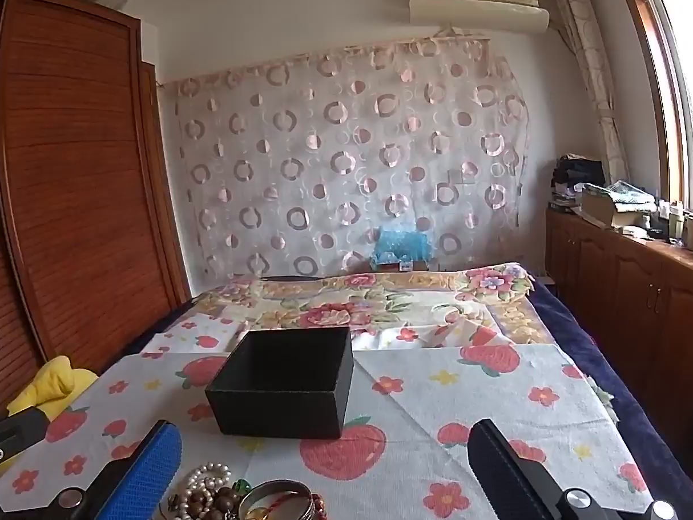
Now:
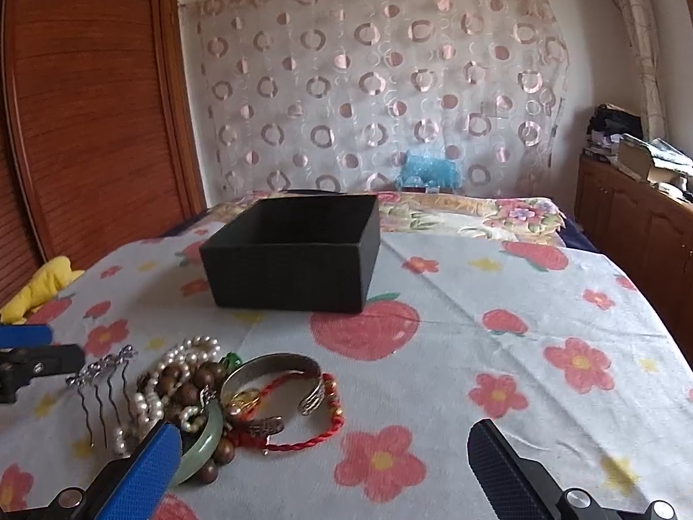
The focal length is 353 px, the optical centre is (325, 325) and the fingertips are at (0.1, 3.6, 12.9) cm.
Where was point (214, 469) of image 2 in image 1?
out of view
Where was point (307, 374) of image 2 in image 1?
[301, 494]
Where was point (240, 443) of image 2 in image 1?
out of view
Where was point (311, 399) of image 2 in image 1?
[305, 516]
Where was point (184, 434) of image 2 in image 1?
out of view
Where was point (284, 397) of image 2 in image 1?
[285, 512]
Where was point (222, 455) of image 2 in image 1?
out of view
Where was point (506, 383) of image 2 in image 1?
[453, 489]
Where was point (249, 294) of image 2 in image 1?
[249, 426]
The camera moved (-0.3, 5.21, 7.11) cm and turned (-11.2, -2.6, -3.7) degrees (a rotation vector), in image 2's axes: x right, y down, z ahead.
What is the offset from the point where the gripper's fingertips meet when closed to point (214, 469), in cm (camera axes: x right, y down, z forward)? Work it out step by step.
Match in image 1: out of view, so can't triangulate
Depth by eye: about 15.8 cm
Right of the camera: about -5.5 cm
Down from the camera: about 7.1 cm
Offset = (right, down, depth) - fingertips = (-5.5, 7.1, 15.8) - (0.1, 3.6, 12.9) = (-5.6, 3.5, 2.9) cm
Between the fingers? no
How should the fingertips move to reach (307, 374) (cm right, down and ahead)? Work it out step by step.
Match in image 1: (301, 494)
Lens distortion: too large to triangulate
Depth by eye: about 21.6 cm
Right of the camera = (x - centre x) * depth / focal length = (307 - 325) * 21.6 / 353 = -1.1 cm
Down from the camera = (y - centre y) * depth / focal length = (374 - 325) * 21.6 / 353 = 3.0 cm
Offset = (right, down, depth) - fingertips = (-1.1, 3.0, 21.6) - (0.1, 3.6, 12.9) = (-1.2, -0.6, 8.7) cm
Between the fingers? no
